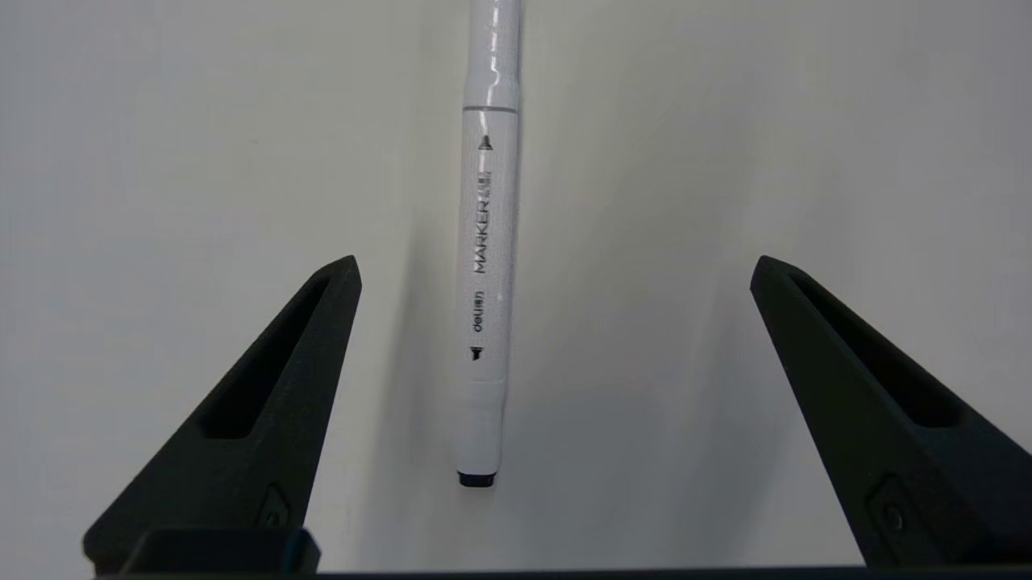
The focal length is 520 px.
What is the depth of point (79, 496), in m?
0.192
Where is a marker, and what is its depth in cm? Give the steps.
Position in the image: (485, 266)
Edges: (460, 242), (515, 244)
Apparent size = √((515 − 460)² + (244 − 242)²) = 55 px
Actual size ≈ 1.7 cm
Depth = focal length × actual size / apparent size = 520 × 1.7 / 55 = 16.1 cm
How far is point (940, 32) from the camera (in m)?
0.149
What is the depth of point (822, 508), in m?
0.176
